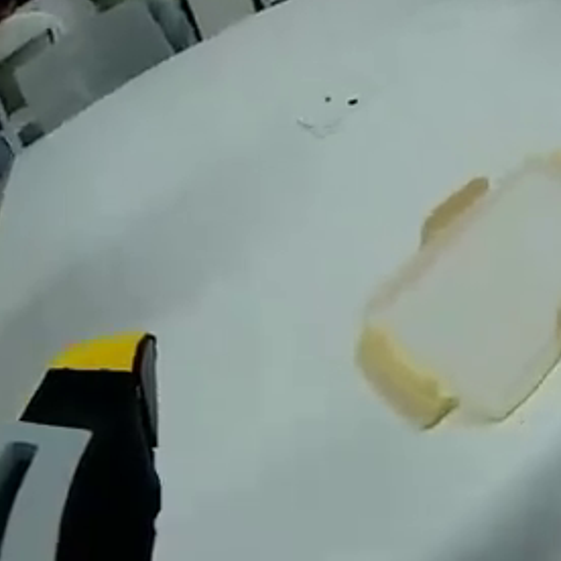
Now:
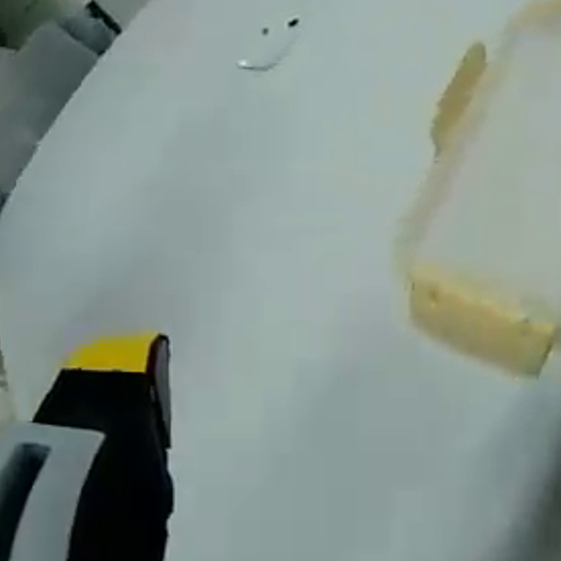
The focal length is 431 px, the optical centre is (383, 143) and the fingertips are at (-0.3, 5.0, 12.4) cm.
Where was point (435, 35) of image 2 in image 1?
[460, 153]
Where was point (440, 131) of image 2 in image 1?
[429, 228]
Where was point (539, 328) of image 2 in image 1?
[443, 393]
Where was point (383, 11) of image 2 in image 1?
[428, 117]
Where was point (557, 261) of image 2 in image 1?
[477, 355]
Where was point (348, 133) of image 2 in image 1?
[363, 206]
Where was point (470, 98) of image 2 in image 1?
[462, 211]
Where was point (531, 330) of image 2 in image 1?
[437, 393]
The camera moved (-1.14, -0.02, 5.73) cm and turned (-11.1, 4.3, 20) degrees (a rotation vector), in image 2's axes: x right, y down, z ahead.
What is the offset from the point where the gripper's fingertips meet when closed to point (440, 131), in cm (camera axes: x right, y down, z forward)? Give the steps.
Match in image 1: (429, 228)
Lens distortion: small
With the camera's turn undone = (429, 228) rotated by (11.1, -4.3, -20) degrees = (408, 130)
Parallax in x = 408 - 440 = -32 px
Pixels from centre = 408 - 383 = 25 px
Depth = (focal length · move right - pixels from centre · move ahead) / parallax = (431 · (-1.14) - 25 · 5.73) / (-32) = (-491.34 - 143.25) / (-32) = -634.59 / (-32) = 19.8 cm
Right of the camera = (x - centre x) · depth / focal length = (440 - 383) · 19.8 / 431 = 2.6 cm
Down from the camera = (y - centre y) · depth / focal length = (131 - 143) · 19.8 / 431 = -0.6 cm
Offset = (right, down, depth) - fingertips = (2.6, -0.6, 19.8) - (-0.3, 5.0, 12.4) = (2.9, -5.6, 7.4) cm
Between the fingers? no
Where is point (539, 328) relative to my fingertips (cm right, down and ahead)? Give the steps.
Match in image 1: (443, 393)
Lens distortion: large, but it has little effect on this depth
With the camera's turn undone = (443, 393) rotated by (11.1, -4.3, -20) degrees = (468, 265)
Parallax in x = 468 - 539 = -71 px
Pixels from centre = 468 - 383 = 85 px
Depth = (focal length · move right - pixels from centre · move ahead) / parallax = (431 · (-1.14) - 85 · 5.73) / (-71) = (-491.34 - 487.05) / (-71) = -978.39 / (-71) = 13.8 cm
Right of the camera ≈ 5.6 cm
Down from the camera ≈ 6.7 cm
Offset = (right, down, depth) - fingertips = (5.6, 6.7, 13.8) - (-0.3, 5.0, 12.4) = (5.9, 1.7, 1.4) cm
Between the fingers? no
